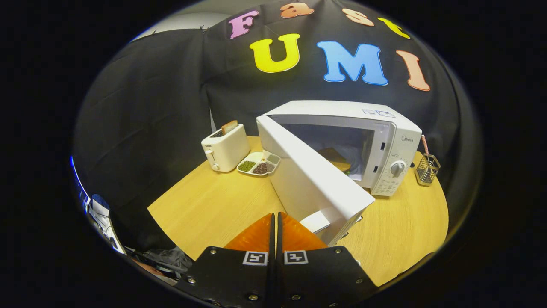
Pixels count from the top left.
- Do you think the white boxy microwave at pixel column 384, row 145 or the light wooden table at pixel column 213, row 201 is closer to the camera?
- the white boxy microwave
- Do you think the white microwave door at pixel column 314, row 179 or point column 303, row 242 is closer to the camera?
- point column 303, row 242
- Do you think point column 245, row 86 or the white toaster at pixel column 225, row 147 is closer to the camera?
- the white toaster at pixel column 225, row 147
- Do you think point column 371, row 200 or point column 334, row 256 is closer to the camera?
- point column 334, row 256
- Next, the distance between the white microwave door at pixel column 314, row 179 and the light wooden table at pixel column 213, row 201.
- 42.0 centimetres
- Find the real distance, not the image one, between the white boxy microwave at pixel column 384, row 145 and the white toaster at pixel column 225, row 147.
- 52.6 centimetres
